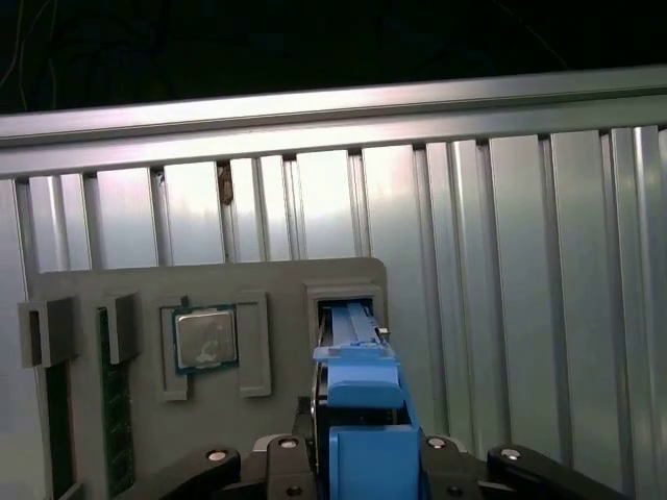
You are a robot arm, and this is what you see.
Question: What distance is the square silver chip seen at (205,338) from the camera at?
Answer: 23 cm

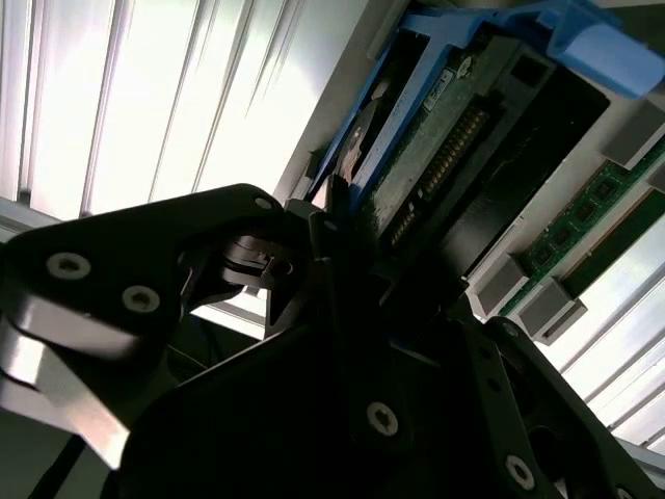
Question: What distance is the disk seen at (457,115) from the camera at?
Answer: 10 cm

